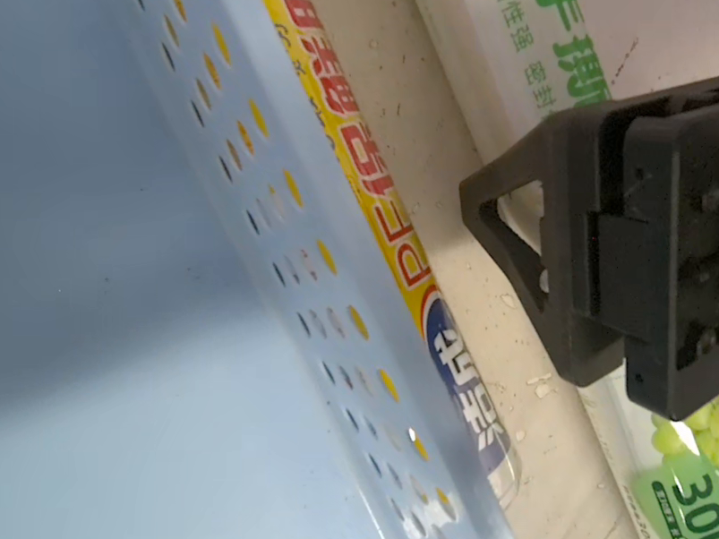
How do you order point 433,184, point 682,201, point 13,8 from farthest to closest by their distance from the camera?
point 433,184 > point 13,8 > point 682,201

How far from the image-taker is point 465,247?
0.701ft

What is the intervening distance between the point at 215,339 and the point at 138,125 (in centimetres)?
6.0

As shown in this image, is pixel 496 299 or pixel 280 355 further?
pixel 496 299

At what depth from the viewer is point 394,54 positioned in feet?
0.688

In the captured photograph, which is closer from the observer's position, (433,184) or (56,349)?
(56,349)

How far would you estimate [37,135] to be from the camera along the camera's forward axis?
18.0 cm

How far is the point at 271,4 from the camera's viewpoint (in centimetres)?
12.1

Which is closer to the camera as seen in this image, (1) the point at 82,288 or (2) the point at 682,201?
(2) the point at 682,201

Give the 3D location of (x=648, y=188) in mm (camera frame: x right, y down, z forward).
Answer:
(61, -16, 118)

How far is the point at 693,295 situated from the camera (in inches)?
4.85

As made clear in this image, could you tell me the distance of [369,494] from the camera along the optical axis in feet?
0.645

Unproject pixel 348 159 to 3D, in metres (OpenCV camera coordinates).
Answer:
(-0.001, -0.021, 0.126)

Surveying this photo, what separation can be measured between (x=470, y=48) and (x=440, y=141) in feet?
0.103

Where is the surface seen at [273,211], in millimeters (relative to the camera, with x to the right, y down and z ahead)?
(-18, -13, 150)

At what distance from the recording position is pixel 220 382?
0.189 meters

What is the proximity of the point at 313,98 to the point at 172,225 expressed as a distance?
0.082m

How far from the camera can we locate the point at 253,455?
19.0 centimetres

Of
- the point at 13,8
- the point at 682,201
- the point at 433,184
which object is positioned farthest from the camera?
the point at 433,184

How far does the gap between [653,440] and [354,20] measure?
17.1 centimetres

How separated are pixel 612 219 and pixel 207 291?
0.118m

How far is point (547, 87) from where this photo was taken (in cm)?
19.6

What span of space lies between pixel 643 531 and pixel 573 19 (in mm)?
181
